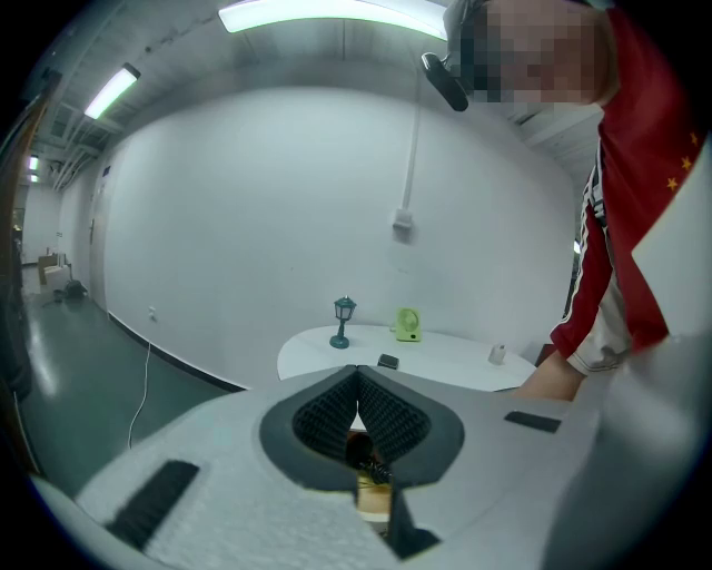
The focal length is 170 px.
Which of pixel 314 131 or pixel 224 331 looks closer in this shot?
pixel 314 131

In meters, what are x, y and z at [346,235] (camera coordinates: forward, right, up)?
(0.862, -0.053, 0.254)

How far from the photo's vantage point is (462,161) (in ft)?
2.723

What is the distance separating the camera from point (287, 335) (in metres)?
0.914

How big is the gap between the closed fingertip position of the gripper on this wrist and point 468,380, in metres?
0.632

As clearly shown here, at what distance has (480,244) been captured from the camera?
2.957 ft

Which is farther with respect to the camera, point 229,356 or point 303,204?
point 229,356

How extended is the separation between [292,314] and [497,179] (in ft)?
5.323

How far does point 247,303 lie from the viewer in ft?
2.878

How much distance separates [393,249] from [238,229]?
34.76 inches

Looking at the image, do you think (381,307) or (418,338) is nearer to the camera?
(418,338)

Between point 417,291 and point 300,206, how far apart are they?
79.5 centimetres

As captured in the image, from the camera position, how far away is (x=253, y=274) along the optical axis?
0.859m

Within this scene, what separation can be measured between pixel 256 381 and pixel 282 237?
3.143ft

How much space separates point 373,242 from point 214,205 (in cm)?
99.4

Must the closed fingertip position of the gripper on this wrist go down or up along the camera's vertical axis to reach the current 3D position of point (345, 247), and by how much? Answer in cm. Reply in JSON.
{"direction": "up", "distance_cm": 24.3}

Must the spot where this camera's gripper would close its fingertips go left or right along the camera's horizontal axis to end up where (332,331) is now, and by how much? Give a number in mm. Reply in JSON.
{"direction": "left", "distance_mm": 118}

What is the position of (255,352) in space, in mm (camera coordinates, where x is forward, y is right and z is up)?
(918, -635, -432)

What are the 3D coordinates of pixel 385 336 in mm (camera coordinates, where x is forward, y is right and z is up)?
(782, 140, -257)

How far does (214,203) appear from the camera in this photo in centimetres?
78.3

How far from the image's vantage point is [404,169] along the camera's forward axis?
0.829m

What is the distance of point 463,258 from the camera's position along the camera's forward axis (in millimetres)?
907

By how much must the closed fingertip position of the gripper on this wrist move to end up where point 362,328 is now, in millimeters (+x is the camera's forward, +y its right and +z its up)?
(718, 20, -176)

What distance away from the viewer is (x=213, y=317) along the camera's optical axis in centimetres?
87.5

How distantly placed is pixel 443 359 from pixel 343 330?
44.8 cm
